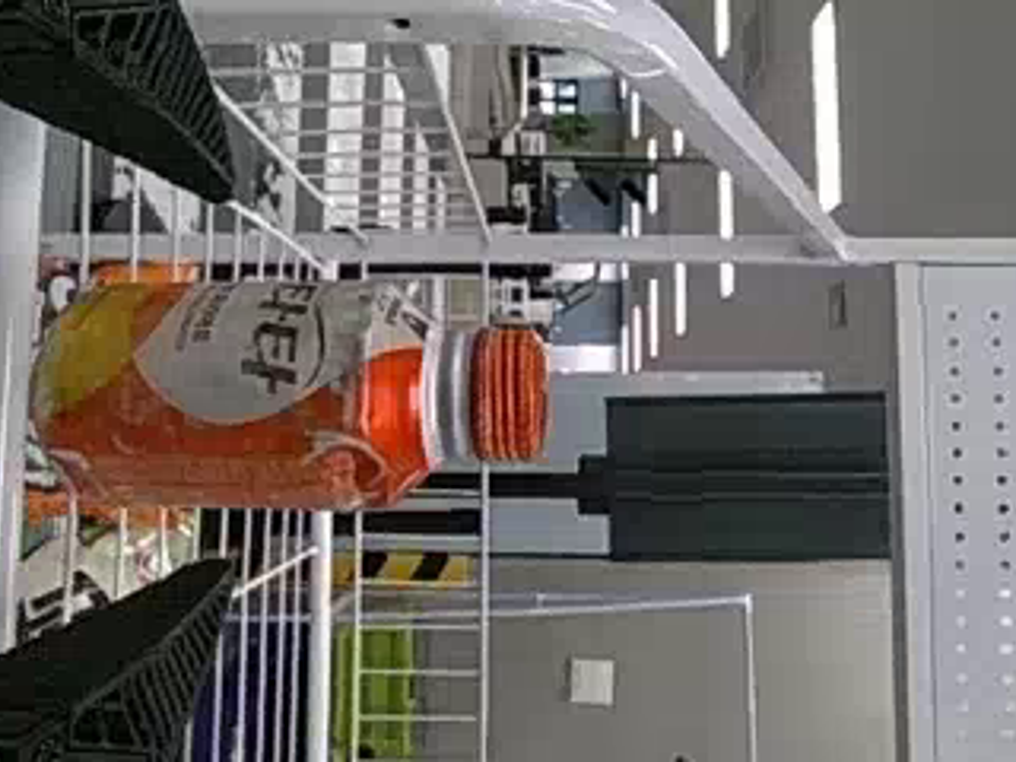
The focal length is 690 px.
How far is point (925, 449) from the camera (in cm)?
39.6
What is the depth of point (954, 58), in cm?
286.4
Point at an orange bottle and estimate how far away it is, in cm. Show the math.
Position in the image: (236, 395)
Endpoints: (288, 284), (288, 506)
Span in pixels = 506 - 284 = 222 px
True span ≈ 5.8 cm
Distance = focal length · true span / span in pixels = 690 · 5.8 / 222 = 18.0 cm
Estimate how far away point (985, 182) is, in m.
2.657
